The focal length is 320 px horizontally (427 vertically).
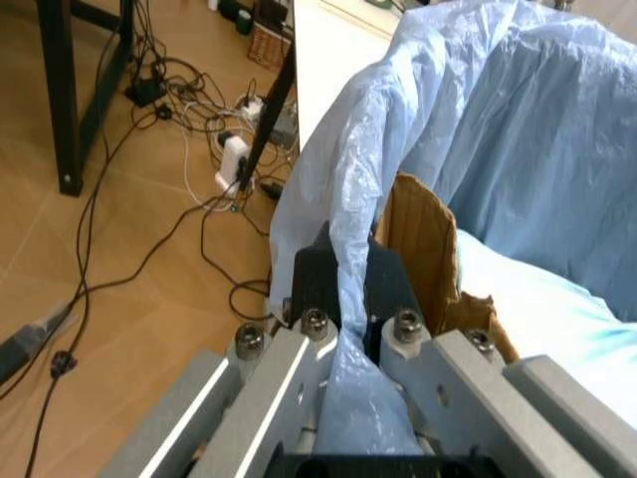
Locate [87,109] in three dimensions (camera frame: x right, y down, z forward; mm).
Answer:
(-849, -365, 1172)

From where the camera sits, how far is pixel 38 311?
0.854 metres

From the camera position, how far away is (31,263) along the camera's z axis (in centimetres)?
90.7

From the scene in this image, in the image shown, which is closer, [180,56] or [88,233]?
[88,233]

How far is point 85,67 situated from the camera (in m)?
1.388

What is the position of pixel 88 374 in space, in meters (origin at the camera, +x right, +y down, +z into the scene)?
(-0.597, 0.259, 0.829)

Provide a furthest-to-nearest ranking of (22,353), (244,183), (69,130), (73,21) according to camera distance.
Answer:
(73,21) → (244,183) → (69,130) → (22,353)

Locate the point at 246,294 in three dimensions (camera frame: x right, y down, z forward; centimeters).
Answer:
(-25.5, 14.0, 114.6)

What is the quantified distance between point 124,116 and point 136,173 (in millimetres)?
268

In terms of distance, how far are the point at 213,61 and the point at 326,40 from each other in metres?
1.598

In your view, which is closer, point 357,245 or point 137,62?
point 357,245

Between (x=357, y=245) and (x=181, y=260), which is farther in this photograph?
(x=181, y=260)

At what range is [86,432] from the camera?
768mm

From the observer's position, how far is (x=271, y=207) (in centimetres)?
143.4

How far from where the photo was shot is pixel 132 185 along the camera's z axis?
3.885ft

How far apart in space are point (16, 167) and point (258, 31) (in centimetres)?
134.8

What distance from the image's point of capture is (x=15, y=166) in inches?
40.81

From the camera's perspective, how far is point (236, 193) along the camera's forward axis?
1.343m

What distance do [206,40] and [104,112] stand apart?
2.903 feet

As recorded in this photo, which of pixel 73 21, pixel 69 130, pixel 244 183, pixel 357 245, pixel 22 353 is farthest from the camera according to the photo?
pixel 73 21

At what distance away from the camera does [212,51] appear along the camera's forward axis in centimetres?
191.4

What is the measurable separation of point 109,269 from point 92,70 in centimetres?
82.1

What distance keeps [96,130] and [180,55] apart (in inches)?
28.32
